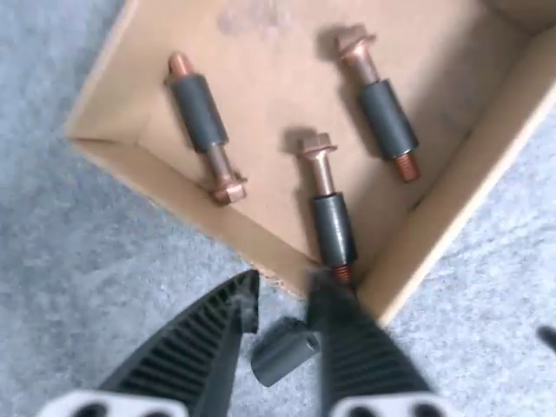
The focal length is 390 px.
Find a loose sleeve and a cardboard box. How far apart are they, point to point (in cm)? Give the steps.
Loose sleeve: pixel (282, 352), depth ~ 20.2 cm
Cardboard box: pixel (209, 213), depth ~ 17.8 cm
Difference across the image ~ 7.9 cm
Depth difference = 20.2 - 17.8 = 2.4 cm
Straight-line distance = sqrt(difference across the image**2 + depth difference**2) = sqrt(7.9**2 + 2.4**2) = 8.3 cm
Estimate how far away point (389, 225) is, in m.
0.20
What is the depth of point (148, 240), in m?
0.21
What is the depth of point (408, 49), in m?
0.19
